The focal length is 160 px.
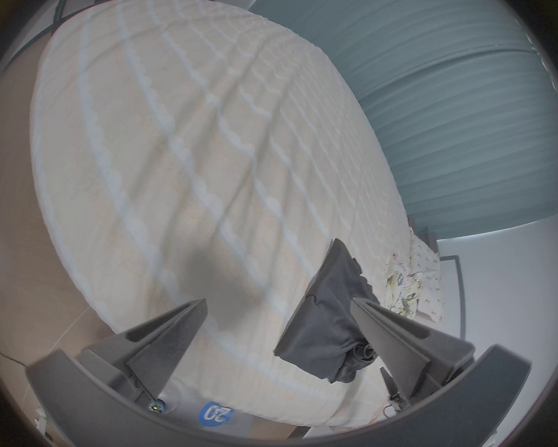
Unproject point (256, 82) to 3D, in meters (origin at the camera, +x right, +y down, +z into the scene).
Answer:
(-0.042, -0.265, 0.233)

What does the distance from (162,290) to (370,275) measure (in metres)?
0.47

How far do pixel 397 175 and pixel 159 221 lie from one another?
1.76 meters

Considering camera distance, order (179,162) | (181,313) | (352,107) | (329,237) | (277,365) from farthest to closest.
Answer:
(352,107)
(329,237)
(277,365)
(179,162)
(181,313)

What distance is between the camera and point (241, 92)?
0.21 m

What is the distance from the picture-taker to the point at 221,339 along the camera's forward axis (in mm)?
133

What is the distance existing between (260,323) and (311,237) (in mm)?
149

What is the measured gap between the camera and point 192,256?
5.15 inches

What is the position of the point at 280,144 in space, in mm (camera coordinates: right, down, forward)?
(3, -131, 244)

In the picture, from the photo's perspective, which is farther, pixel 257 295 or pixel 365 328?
pixel 257 295

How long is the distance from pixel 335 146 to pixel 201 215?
1.276 feet

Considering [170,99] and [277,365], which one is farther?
[277,365]

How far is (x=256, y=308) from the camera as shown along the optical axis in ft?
0.54

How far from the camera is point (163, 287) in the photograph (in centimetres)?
11.1

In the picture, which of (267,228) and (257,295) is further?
(267,228)

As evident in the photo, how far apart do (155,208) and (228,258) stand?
0.08 metres

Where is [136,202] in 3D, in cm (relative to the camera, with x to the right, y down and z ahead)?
(-12.4, -1.9, 10.6)

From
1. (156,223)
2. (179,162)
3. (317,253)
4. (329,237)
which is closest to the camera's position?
(156,223)

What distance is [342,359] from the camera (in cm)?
23.3

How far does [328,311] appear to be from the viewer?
0.23 meters

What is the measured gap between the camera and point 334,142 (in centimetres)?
38.8

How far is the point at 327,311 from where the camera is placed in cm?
22.3

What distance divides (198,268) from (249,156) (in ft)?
0.48
